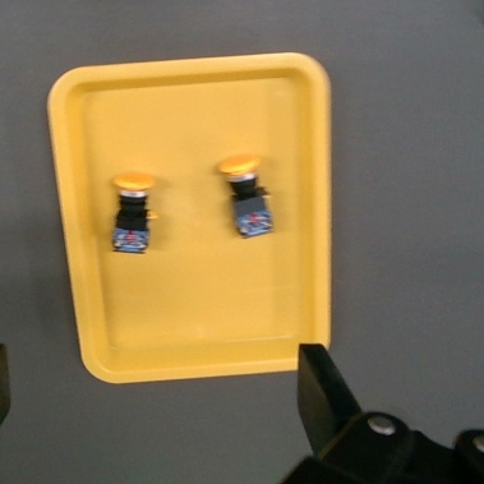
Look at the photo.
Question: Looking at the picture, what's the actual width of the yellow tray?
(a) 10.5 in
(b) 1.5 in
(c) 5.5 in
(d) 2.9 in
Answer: a

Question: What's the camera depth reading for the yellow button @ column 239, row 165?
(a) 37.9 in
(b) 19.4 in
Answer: b

